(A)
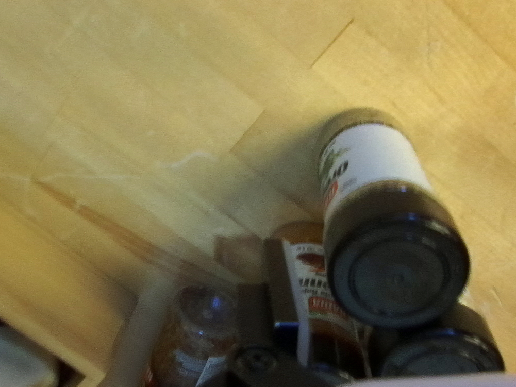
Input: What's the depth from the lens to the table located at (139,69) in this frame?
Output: 260 mm
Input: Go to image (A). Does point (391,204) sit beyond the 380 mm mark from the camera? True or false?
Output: false
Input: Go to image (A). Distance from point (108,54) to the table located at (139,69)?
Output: 16 mm
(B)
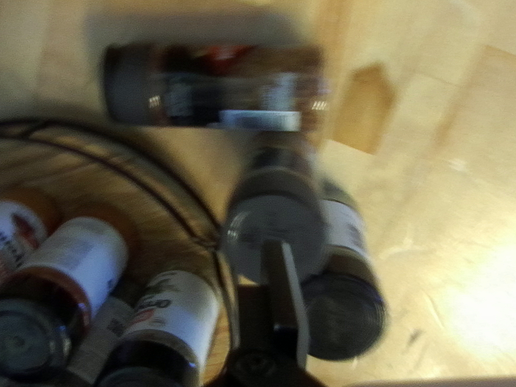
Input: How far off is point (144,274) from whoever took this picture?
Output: 318 mm
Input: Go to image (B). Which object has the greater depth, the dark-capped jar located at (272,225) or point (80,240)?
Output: point (80,240)
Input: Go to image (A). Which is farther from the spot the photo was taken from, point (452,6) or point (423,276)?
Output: point (452,6)
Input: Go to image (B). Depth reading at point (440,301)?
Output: 344 mm
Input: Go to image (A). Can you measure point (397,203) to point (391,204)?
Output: 2 mm
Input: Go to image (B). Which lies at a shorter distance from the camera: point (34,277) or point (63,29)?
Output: point (34,277)
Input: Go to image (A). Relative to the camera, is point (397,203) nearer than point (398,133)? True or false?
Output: true
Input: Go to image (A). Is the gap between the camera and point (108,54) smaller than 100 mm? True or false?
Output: false
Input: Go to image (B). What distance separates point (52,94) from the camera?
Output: 316 mm
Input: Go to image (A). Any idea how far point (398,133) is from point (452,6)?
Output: 59 mm
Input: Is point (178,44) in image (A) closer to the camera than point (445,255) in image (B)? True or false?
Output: true
